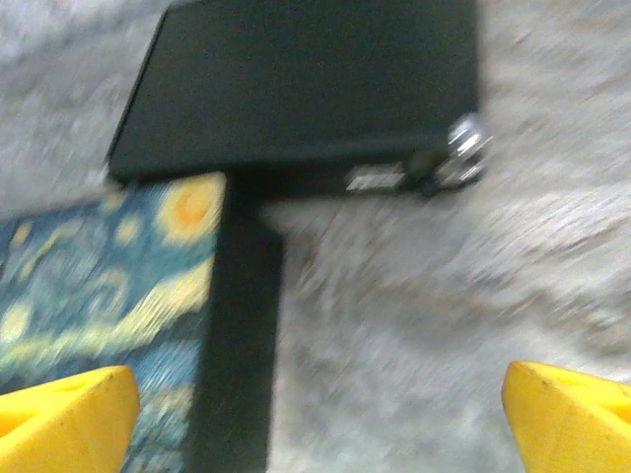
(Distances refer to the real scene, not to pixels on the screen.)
Prompt: Tell me the distance between the point at [28, 59] and the point at [299, 102]. A rough figure will do. Spell it out.
Response: sixty-three centimetres

Prompt: What's farther from the viewpoint: the point at [28, 59] or the point at [385, 275]?
Response: the point at [28, 59]

Prompt: Out of the point at [17, 111] and the point at [378, 275], which one is the farther away?
Response: the point at [17, 111]

Prompt: how far away is the point at [299, 102] from the camera in this shot
A rough figure will do. Spell it out.
Response: twenty-six centimetres

Prompt: camera to the point at [602, 85] distance pls
A rough figure will do. Spell it out.
Response: twenty-five centimetres

Prompt: How far does the point at [329, 75] lie from the point of view of this shot? A rough figure will do. Spell it out.
Response: twenty-six centimetres

Prompt: Give the 3D distance separating the point at [17, 111] and the point at [378, 275]. A rough figure will do. Spell it out.
Response: sixty-two centimetres

